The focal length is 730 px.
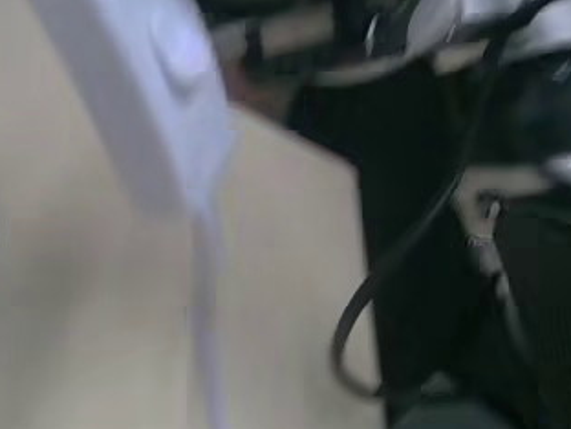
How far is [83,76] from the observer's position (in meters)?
0.10

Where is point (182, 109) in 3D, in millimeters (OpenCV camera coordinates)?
(-17, -17, 114)

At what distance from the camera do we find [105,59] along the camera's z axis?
0.10 meters

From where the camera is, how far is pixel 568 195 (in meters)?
0.29

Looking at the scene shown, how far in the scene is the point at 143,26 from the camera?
4.23 inches

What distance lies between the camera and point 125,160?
0.367 ft

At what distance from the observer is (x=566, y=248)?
0.09 meters

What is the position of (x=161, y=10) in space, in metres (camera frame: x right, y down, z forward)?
(-0.020, -0.033, 0.112)

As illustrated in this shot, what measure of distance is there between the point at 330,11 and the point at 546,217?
0.08m

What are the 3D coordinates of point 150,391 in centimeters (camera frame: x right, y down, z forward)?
(-5.8, 7.6, 31.0)

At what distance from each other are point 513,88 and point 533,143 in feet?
0.07

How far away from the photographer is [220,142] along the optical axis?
0.13 meters

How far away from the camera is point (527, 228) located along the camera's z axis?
0.10 metres

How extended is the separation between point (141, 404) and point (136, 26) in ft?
0.74

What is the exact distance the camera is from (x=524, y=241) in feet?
0.33
